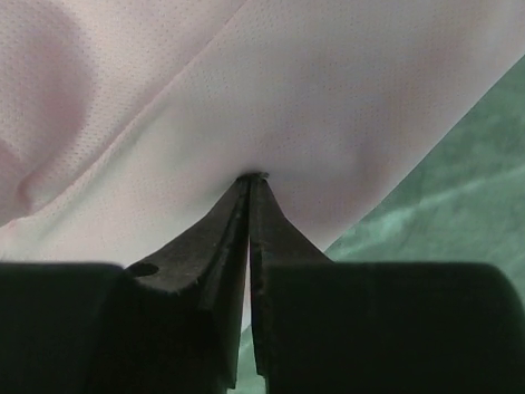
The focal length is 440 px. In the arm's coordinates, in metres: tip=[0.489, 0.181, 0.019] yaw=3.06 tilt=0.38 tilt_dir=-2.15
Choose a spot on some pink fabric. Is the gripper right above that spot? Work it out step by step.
Pink fabric: at (126, 38)
Going straight down, the gripper lands at: (249, 188)
Gap right in the image ≈ -0.031 m
Gap up in the image ≈ 0.056 m
Image right, in the arm's axes = (cos(yaw), sin(yaw)) = (cos(3.06), sin(3.06)) = (-0.997, 0.082)
Image up, in the arm's axes = (-sin(yaw), cos(yaw)) = (-0.082, -0.997)
Move = gap right * image right + gap up * image up = -0.031 * (-0.997, 0.082) + 0.056 * (-0.082, -0.997) = (0.026, -0.058) m
Goal = tip + move = (0.489, 0.181) + (0.026, -0.058) = (0.515, 0.123) m
Length of the move = sqrt(0.026^2 + (-0.058)^2) = 0.064 m
Lined up (within 0.02 m)? 0.064 >= 0.02, so no
